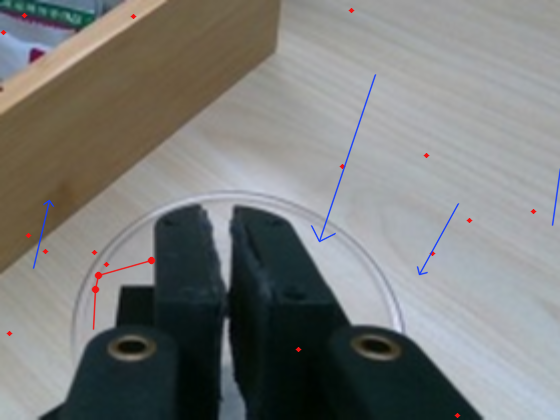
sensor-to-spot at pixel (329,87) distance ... 30.7 cm
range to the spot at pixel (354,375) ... 6.9 cm
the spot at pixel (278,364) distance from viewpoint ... 7.9 cm
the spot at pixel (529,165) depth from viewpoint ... 28.7 cm
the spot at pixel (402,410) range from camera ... 6.3 cm
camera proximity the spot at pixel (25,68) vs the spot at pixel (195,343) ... The spot at pixel (195,343)
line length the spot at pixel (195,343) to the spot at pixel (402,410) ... 2.9 cm
